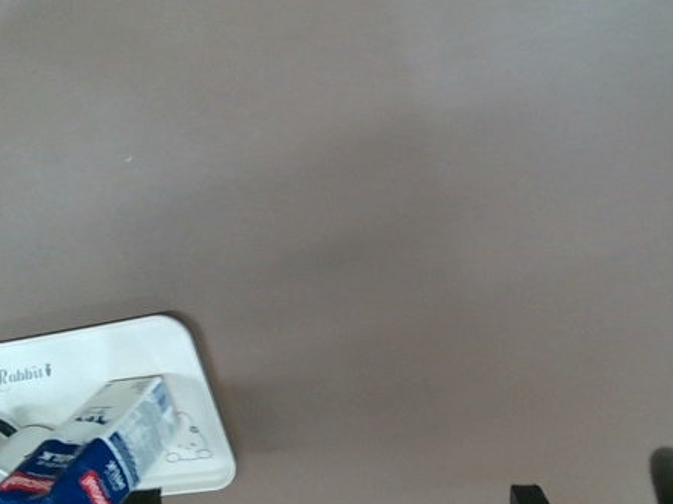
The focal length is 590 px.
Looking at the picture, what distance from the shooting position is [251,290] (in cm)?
60.7

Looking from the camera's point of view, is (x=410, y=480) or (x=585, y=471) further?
(x=410, y=480)

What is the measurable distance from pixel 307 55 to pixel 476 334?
0.304 metres

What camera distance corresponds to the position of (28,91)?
0.599 meters

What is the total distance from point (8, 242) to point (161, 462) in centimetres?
29.9

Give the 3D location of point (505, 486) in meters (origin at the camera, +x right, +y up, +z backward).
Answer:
(0.181, -0.252, -0.607)

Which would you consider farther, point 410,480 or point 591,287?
point 410,480

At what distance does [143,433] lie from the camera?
59.7cm

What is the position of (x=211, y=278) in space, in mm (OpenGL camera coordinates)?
(-127, -28, -613)

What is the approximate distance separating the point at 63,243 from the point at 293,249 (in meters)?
0.253

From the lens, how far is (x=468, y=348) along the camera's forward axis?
0.572 m

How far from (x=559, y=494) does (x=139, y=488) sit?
487 millimetres

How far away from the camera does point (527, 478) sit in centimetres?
59.9

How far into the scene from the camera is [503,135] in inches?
20.12

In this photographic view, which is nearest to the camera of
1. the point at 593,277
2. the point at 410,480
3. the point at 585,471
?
the point at 593,277

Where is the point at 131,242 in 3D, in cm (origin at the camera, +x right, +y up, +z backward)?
(-21.1, 0.9, -62.1)

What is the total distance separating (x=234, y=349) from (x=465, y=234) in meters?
0.273

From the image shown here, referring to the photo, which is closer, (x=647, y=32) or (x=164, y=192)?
(x=647, y=32)

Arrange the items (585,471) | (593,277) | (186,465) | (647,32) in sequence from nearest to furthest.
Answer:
(647,32) → (593,277) → (585,471) → (186,465)

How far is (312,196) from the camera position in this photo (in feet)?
1.853

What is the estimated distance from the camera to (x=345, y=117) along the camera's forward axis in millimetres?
537

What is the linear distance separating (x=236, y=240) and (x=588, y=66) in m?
0.359

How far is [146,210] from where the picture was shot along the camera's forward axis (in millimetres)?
608
